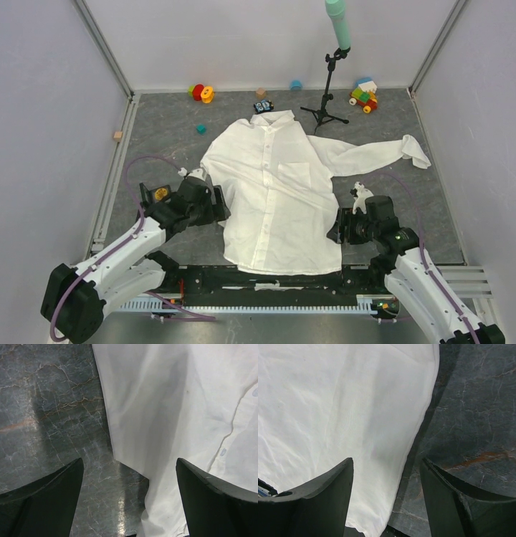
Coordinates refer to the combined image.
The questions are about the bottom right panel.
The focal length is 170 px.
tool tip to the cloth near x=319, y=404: 10.0 centimeters
